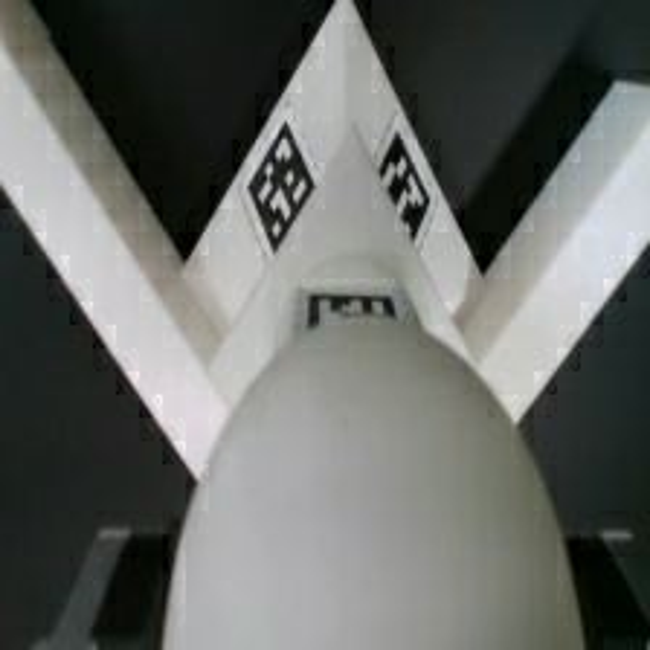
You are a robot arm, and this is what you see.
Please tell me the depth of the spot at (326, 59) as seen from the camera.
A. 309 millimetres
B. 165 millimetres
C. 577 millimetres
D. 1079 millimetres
B.
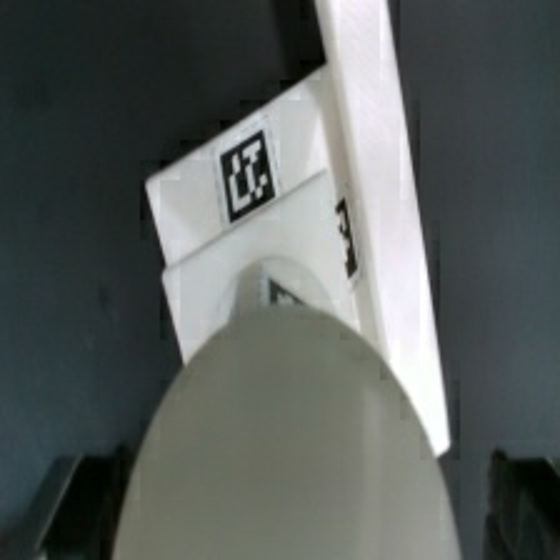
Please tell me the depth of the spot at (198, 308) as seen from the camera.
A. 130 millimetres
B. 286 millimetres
A.
